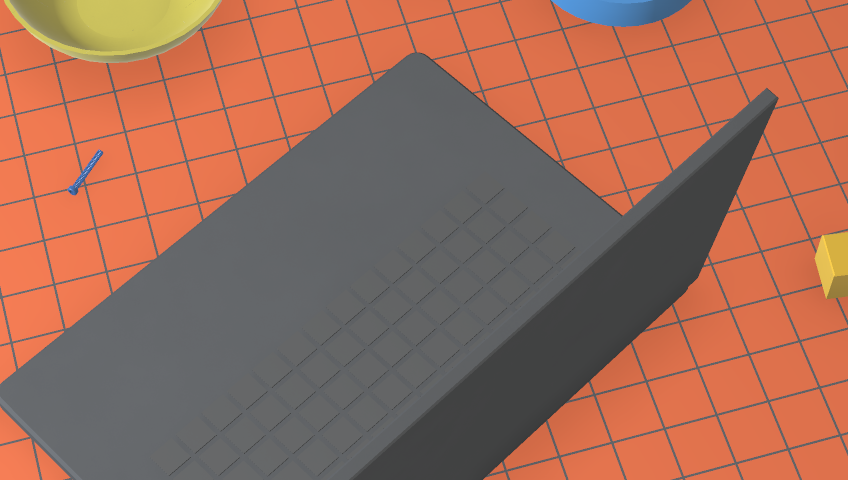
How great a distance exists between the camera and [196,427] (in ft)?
3.887

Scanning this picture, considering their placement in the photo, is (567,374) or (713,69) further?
(713,69)

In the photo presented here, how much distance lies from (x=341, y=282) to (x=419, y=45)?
18.2 centimetres

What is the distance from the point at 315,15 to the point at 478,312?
0.241 metres

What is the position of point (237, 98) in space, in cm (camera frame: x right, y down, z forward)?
(-11.4, -8.6, 131.3)

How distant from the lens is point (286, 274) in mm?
1236

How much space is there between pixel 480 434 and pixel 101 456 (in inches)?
8.81

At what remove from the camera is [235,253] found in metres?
1.243

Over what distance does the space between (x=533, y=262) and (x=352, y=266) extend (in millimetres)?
104

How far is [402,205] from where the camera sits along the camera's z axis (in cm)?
126.0

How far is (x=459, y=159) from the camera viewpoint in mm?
1277

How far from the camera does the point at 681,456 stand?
1191 millimetres

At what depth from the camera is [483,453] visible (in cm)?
113.0

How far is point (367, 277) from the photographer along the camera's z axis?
1.234 metres

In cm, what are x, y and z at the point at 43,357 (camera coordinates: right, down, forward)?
(-21.4, 6.6, 120.8)

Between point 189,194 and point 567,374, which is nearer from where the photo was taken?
point 567,374

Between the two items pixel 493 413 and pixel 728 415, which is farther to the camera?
pixel 728 415
